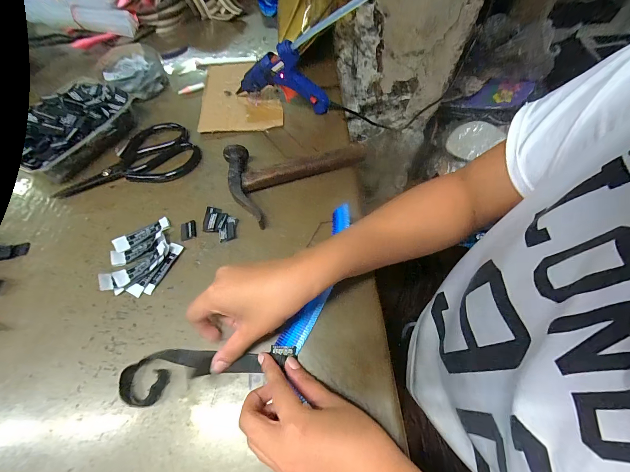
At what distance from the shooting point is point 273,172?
14.39 inches

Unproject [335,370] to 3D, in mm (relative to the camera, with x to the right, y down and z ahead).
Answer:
(19, 128, 273)

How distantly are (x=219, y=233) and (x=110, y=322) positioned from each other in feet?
0.469

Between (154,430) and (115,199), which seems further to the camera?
(115,199)

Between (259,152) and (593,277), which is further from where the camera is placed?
(259,152)

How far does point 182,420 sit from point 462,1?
617 mm

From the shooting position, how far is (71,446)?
246mm

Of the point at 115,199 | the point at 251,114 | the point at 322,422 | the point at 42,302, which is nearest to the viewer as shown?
the point at 322,422

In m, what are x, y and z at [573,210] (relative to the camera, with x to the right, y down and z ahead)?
(0.163, -0.016, 0.181)

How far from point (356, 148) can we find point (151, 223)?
28.0cm

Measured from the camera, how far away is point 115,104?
0.420 m

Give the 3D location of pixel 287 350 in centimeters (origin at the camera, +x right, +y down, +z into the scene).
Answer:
(-2.7, 11.2, 28.0)

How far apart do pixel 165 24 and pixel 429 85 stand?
0.535 m

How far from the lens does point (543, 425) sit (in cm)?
18.0

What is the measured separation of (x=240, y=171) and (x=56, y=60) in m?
0.488

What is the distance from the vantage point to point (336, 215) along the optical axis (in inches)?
12.71

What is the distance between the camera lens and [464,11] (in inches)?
16.62

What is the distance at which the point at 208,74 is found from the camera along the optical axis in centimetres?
49.9

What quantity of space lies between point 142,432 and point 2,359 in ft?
0.546

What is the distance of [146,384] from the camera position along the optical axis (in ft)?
0.871

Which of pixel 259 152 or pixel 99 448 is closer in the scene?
pixel 99 448

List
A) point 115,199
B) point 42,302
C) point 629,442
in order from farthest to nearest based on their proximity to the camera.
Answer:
1. point 115,199
2. point 42,302
3. point 629,442

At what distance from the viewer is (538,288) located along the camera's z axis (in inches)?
7.62
